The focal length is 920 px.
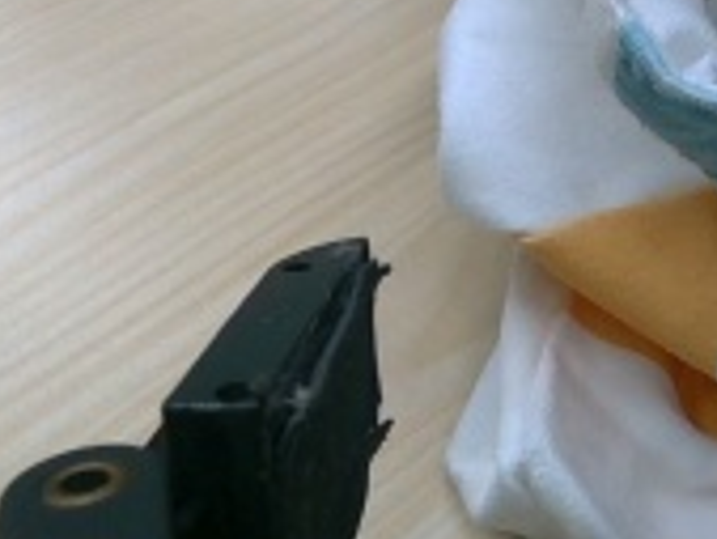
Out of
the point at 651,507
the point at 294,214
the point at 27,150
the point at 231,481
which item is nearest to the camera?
the point at 231,481

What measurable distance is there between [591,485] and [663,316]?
0.031 metres

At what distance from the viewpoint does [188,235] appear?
25.0cm

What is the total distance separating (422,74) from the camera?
0.281 m

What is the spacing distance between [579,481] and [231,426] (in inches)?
3.73

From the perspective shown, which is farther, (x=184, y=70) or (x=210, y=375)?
(x=184, y=70)

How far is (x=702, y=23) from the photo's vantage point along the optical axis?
0.498ft

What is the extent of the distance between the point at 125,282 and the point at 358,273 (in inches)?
6.13

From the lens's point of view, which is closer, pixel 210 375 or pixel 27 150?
pixel 210 375

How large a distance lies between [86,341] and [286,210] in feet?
0.189

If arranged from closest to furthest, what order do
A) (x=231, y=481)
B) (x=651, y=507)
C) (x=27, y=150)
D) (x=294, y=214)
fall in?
1. (x=231, y=481)
2. (x=651, y=507)
3. (x=294, y=214)
4. (x=27, y=150)

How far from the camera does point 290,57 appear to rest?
11.66 inches

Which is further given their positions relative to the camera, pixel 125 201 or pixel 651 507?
pixel 125 201

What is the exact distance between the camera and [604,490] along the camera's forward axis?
0.155 metres

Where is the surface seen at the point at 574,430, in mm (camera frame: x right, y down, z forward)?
(39, 29, 163)

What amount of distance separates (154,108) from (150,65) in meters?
0.022

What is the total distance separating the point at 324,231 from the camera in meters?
0.244

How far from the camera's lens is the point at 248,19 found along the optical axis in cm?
31.3

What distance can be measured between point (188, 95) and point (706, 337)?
19.0cm

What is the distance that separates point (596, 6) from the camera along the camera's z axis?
126 mm

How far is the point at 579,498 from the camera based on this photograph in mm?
150

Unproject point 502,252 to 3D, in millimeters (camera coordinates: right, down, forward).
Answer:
(37, -4, 229)

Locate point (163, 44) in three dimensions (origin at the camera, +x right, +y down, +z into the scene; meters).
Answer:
(-0.060, -0.072, 0.310)
